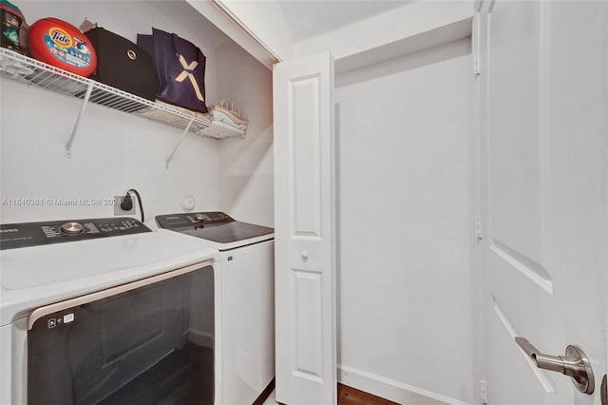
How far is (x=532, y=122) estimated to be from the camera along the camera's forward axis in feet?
1.93

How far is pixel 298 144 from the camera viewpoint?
1.44 metres

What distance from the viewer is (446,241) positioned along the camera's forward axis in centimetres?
142

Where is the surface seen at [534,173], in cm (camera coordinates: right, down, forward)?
(56, -7, 58)

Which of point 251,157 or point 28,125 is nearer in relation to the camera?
point 28,125

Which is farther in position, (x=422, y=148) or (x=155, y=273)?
(x=422, y=148)

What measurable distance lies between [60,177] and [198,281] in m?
0.89

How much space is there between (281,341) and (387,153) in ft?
4.55

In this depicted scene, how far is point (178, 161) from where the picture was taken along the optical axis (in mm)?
1753

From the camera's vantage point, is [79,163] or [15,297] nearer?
[15,297]

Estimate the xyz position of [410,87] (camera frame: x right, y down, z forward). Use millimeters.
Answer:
(679, -727, 1500)

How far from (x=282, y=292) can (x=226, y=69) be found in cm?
189

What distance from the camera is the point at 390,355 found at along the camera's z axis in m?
1.57

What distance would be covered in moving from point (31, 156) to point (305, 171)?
4.32 feet

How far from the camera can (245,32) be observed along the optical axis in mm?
1240

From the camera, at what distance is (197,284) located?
1.07 meters

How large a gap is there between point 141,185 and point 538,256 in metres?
1.90

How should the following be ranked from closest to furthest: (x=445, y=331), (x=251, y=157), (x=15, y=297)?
(x=15, y=297)
(x=445, y=331)
(x=251, y=157)

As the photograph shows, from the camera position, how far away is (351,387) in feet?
5.50

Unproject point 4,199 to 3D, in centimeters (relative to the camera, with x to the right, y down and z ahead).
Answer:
(-129, -1, 102)

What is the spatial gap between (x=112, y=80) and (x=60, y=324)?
113cm

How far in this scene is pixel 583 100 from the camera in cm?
40

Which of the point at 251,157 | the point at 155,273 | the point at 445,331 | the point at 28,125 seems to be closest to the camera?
the point at 155,273
